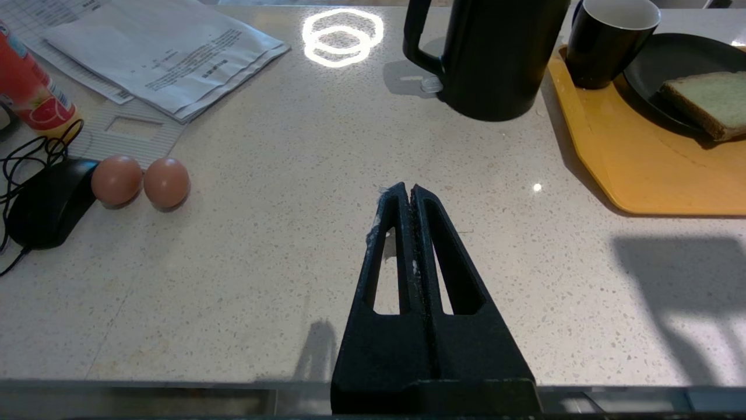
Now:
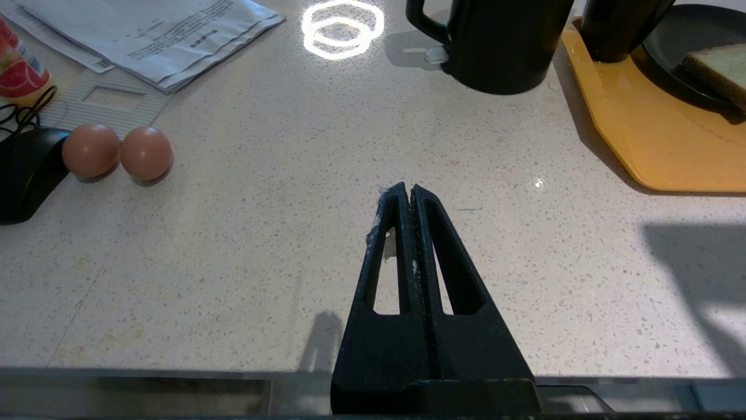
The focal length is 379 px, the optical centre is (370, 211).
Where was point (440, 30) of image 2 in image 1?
[435, 63]
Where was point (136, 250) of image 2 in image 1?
[159, 272]
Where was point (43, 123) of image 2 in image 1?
[70, 153]
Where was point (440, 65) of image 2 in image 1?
[436, 94]
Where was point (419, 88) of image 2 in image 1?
[416, 115]
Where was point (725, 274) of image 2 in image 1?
[692, 291]
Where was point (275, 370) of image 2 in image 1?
[287, 381]
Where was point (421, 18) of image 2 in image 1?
[416, 54]
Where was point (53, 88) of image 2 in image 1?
[80, 121]
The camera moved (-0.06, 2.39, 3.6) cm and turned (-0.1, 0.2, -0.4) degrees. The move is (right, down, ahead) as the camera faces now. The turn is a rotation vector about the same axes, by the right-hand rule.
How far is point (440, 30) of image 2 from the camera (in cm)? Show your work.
Match in image 1: (435, 63)
Lens distortion: small
With the camera's turn undone = (435, 63) rotated by (0.1, -0.2, 0.4) degrees = (435, 63)
Disparity in y = 63 − 30 = 33 px
Pixels from centre = 63 − 211 = -148 px
Depth = (focal length × move down − pixels from centre × move ahead) ÷ disparity = (379 × 2.39 − (-148) × 3.6) ÷ 33 = (905.81 − (-532.8)) ÷ 33 = 1438.61 ÷ 33 = 43.6 cm
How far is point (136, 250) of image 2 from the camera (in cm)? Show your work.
Match in image 1: (159, 272)
Lens distortion: small
With the camera's turn undone = (159, 272) rotated by (0.1, -0.2, 0.4) degrees = (157, 270)
Disparity in x = 157 − 136 = 21 px
Pixels from centre = 157 − 370 = -213 px
Depth = (focal length × move right − pixels from centre × move ahead) ÷ disparity = (379 × (-0.06) − (-213) × 3.6) ÷ 21 = (-22.74 − (-766.8)) ÷ 21 = 744.06 ÷ 21 = 35.4 cm
